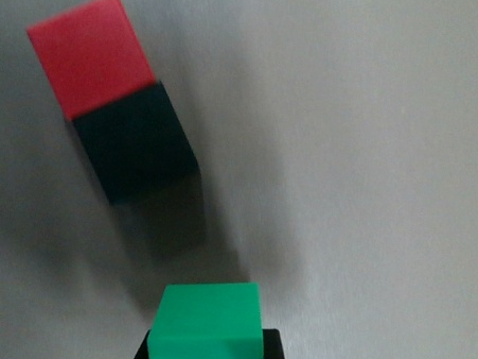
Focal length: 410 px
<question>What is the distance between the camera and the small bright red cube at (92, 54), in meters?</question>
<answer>~0.136 meters</answer>
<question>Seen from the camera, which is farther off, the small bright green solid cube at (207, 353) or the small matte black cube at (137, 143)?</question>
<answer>the small matte black cube</answer>
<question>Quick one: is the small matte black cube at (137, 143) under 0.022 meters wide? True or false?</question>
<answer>false</answer>
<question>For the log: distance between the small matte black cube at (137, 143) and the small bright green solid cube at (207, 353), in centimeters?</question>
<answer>~7.4 centimeters</answer>
